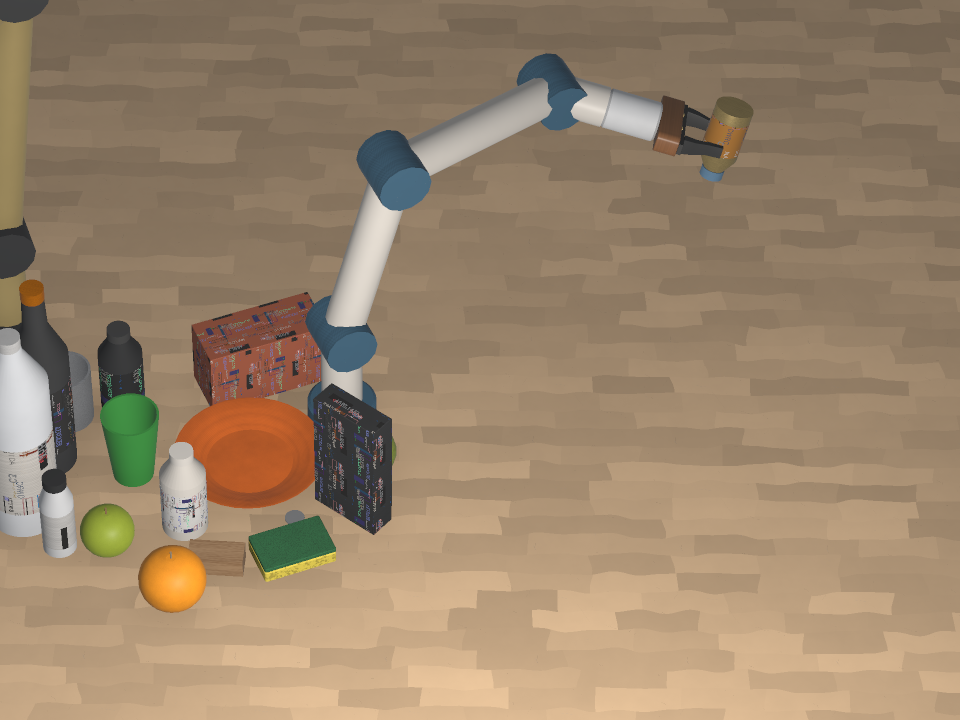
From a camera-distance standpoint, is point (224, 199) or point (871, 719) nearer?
point (871, 719)

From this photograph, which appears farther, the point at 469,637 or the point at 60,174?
the point at 60,174

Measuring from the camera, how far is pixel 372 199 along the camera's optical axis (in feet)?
14.96

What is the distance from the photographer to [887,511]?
15.508 feet

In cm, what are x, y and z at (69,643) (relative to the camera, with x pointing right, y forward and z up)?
(-50.0, 455.1, -34.5)

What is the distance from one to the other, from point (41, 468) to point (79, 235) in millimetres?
546

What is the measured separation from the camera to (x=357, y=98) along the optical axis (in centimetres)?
525.9

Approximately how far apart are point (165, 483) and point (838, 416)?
88.7cm

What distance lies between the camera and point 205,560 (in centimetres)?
461.3

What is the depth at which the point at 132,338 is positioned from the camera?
4760 mm

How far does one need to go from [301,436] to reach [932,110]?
1087 millimetres

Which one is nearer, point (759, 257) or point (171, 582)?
point (171, 582)

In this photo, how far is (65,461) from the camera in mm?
4734

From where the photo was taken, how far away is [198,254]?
16.509 ft

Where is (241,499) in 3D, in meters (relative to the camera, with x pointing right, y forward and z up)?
(-0.300, 4.705, -0.176)

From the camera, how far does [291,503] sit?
185.76 inches

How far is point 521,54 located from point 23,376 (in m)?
1.13
